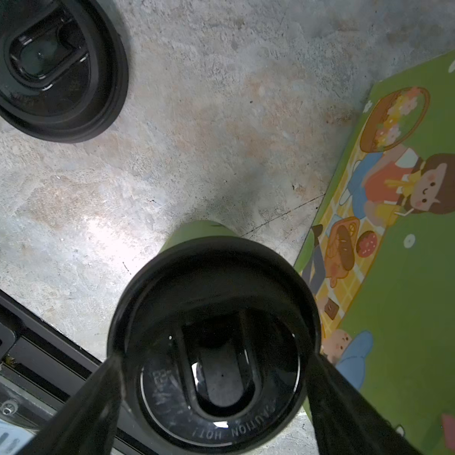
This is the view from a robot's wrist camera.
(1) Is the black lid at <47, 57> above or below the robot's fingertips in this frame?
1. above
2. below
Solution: 1. above
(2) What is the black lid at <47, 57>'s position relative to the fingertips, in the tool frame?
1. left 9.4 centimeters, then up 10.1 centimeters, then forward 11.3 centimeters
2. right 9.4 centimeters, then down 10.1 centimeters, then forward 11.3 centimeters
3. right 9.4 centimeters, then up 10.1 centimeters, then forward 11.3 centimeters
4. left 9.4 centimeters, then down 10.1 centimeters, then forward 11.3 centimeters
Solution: 1. left 9.4 centimeters, then up 10.1 centimeters, then forward 11.3 centimeters
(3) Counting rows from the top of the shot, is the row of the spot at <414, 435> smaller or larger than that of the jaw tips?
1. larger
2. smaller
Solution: 1. larger
